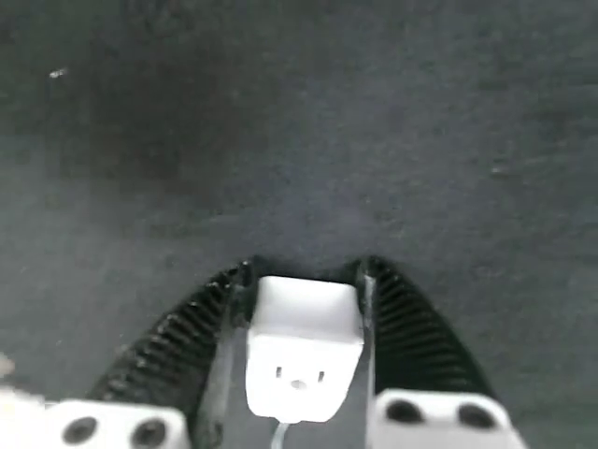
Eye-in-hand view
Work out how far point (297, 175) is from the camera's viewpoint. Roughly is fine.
It's 11 centimeters away.
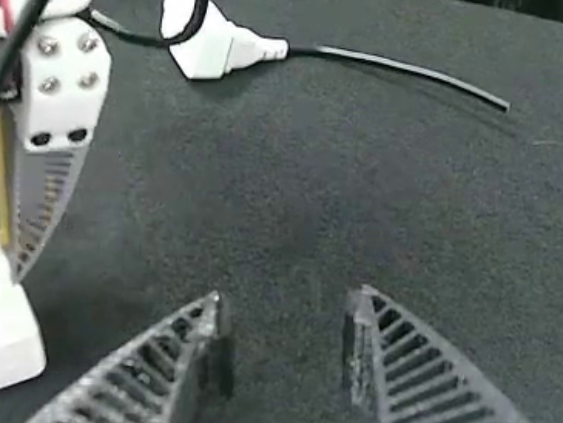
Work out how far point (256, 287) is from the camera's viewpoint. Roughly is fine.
It's 25 centimeters away.
